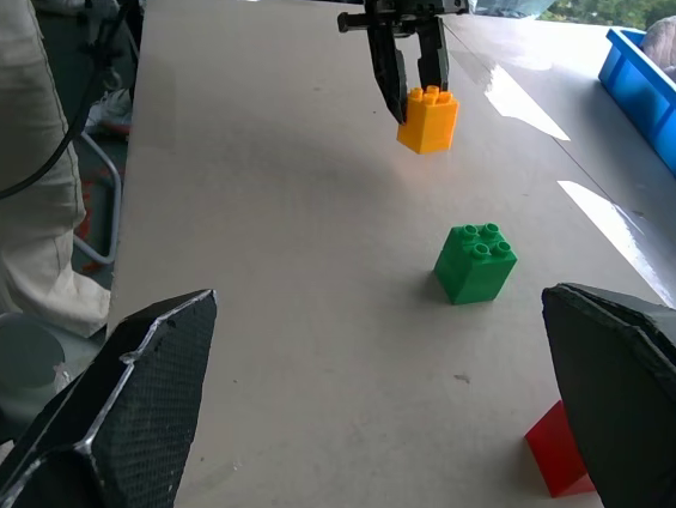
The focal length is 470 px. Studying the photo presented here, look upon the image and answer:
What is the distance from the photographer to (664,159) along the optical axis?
441 mm

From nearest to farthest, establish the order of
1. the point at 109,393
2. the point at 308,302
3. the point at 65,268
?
the point at 109,393
the point at 308,302
the point at 65,268

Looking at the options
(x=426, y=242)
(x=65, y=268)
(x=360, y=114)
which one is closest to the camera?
(x=426, y=242)

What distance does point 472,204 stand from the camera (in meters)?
0.351

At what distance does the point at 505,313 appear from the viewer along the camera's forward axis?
28.1 centimetres

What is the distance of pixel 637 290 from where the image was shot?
31.4 cm

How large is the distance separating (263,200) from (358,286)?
93 millimetres

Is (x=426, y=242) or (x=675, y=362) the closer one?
(x=675, y=362)

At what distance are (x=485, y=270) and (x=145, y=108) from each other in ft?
0.962

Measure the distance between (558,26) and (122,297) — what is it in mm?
708

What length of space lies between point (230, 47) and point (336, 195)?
0.796ft

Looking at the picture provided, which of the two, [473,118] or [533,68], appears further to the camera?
[533,68]

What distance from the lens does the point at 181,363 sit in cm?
8.1

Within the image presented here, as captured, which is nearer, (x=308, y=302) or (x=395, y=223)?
(x=308, y=302)

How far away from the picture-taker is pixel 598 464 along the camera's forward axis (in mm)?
77

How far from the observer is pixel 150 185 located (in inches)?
12.39

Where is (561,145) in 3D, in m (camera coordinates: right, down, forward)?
(0.210, -0.101, 0.438)

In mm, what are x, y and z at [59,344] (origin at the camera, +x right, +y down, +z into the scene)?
(-215, 70, 363)

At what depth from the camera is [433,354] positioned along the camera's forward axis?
0.254 metres

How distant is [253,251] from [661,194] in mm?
356

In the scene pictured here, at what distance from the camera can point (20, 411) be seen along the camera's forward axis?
1.072ft

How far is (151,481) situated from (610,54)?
24.93 inches

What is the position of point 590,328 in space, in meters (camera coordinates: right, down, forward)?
(0.043, 0.013, 0.080)
